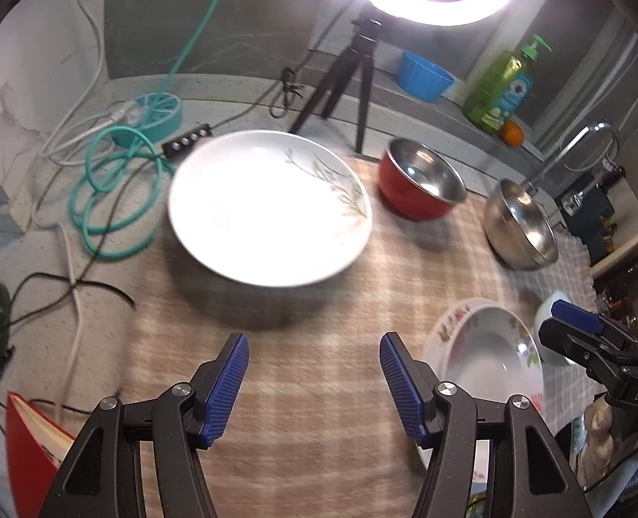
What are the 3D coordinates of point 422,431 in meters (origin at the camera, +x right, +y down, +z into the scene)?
(0.030, 0.049, 0.060)

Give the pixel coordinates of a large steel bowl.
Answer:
[519, 223]

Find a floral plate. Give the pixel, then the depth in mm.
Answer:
(484, 352), 231 mm

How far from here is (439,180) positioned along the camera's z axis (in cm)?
30.6

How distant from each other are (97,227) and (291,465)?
0.290 metres

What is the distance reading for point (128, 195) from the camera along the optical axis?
0.795 feet

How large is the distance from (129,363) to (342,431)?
0.169 metres

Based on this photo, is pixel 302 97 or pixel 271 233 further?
pixel 302 97

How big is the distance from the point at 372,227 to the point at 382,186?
0.051m

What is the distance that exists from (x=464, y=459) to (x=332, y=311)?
6.92 inches

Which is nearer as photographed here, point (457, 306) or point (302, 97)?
point (457, 306)

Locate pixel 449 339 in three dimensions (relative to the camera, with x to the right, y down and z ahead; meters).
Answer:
(0.108, 0.065, 0.193)

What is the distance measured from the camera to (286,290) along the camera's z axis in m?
0.216

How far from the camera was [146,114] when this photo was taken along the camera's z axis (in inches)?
10.69

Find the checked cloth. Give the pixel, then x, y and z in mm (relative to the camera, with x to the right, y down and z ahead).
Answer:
[319, 392], at (1, 100, 183)

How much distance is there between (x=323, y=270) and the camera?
0.662ft

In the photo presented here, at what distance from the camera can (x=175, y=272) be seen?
191mm

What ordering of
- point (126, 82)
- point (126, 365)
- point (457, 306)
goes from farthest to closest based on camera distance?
1. point (126, 82)
2. point (457, 306)
3. point (126, 365)

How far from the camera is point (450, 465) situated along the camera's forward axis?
0.137 feet

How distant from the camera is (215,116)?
0.347m
